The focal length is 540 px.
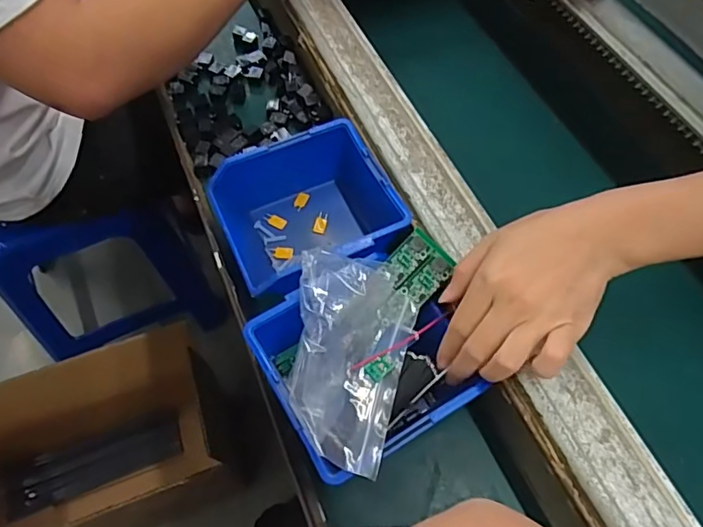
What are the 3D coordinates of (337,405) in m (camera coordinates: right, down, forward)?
(-0.010, 0.092, 0.355)

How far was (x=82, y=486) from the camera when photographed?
3.192 feet

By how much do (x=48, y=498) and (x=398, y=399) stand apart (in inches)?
33.65

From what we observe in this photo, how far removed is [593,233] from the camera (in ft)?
1.096

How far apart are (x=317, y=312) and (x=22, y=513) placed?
876 millimetres

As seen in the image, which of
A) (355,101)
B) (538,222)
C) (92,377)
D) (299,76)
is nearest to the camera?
(538,222)

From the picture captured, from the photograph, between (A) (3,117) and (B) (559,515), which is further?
(A) (3,117)

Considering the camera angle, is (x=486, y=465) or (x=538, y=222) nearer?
(x=538, y=222)

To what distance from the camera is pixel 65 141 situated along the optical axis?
63.4 centimetres

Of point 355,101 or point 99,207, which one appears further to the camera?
point 99,207

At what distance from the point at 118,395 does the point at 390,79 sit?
0.721 metres

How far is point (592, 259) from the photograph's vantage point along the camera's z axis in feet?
1.106

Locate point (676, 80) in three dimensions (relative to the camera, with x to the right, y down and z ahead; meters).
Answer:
(0.290, -0.165, 0.494)

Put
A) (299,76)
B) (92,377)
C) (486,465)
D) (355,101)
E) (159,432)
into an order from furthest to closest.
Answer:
(159,432) → (92,377) → (299,76) → (355,101) → (486,465)

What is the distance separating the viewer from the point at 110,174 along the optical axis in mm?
682

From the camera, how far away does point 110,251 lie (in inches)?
43.01

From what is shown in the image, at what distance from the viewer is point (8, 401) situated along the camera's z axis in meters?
0.810

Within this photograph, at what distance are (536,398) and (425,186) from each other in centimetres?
17.5

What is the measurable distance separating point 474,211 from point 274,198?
0.179 metres

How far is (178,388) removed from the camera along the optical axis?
940 millimetres

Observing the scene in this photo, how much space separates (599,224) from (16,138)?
0.592 m

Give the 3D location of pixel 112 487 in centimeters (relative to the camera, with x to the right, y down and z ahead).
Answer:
(-41.4, 38.6, 92.5)

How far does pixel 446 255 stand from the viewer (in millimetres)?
397
